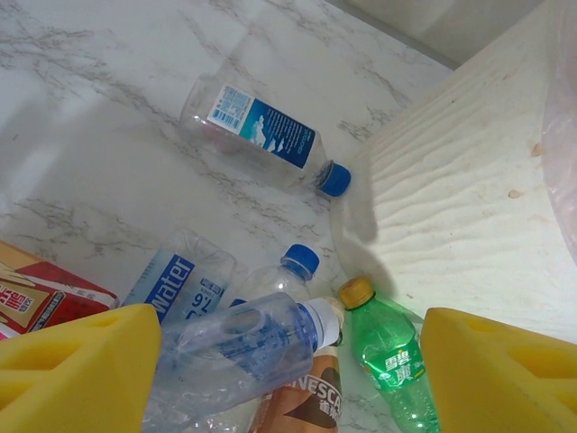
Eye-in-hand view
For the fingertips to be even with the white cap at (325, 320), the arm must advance 9.8 cm.
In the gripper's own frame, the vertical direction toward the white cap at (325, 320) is down.
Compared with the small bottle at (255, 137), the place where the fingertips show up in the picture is lower.
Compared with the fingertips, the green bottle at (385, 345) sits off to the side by 8.2 cm right.
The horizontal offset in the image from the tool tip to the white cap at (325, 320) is 2.2 cm right.
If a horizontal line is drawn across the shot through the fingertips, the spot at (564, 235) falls above it.
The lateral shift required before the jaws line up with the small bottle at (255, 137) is 3.1 cm left.
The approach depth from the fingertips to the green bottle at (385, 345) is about 14.3 cm.
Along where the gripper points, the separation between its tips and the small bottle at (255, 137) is 21.7 cm.
